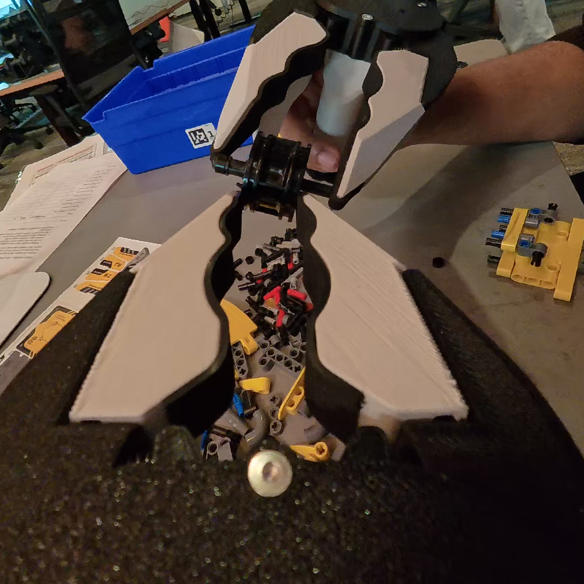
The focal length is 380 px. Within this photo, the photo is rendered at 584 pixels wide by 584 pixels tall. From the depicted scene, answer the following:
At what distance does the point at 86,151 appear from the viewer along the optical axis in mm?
661

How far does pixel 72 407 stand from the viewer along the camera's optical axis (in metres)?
0.066

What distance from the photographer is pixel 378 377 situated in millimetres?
74

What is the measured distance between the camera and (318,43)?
0.538ft

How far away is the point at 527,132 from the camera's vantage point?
13.03 inches

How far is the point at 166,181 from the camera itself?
1.598 ft

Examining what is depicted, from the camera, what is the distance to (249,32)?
0.533 metres

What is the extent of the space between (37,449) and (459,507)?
2.40 inches

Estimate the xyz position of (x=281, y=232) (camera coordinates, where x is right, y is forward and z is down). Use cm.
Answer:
(-1.2, 35.1, -6.0)

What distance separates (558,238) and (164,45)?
4.669m

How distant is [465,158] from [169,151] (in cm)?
37.5

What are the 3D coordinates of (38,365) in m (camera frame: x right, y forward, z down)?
(-0.048, 0.071, 0.013)

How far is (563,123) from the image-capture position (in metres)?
0.325
